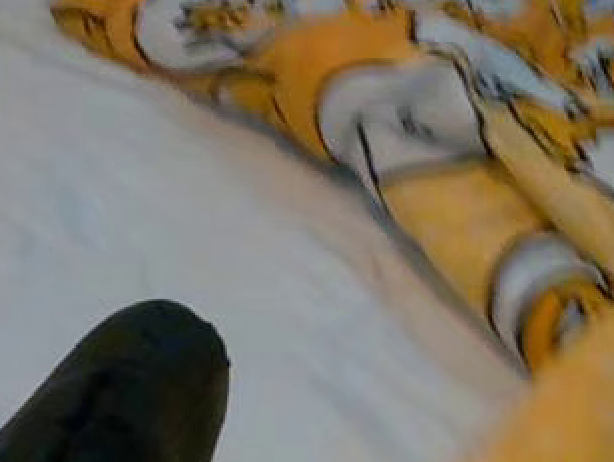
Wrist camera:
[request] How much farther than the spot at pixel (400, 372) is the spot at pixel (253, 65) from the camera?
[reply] 18.9 centimetres
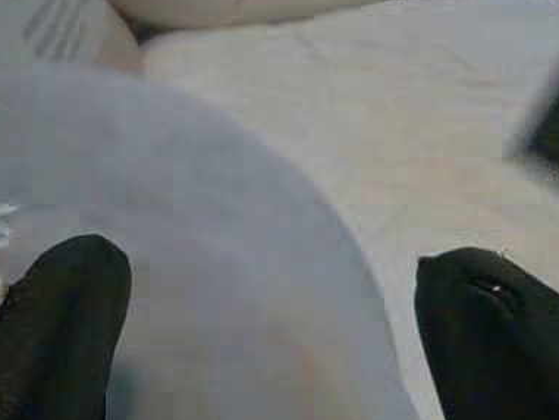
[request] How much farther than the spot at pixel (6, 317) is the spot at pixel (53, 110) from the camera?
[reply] 16.8 centimetres
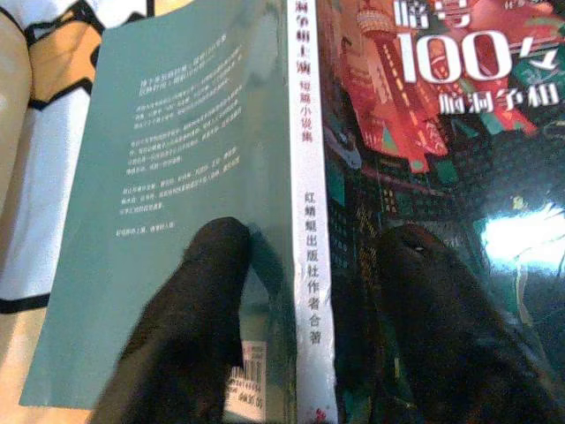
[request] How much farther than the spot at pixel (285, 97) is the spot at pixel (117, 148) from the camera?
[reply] 7.4 centimetres
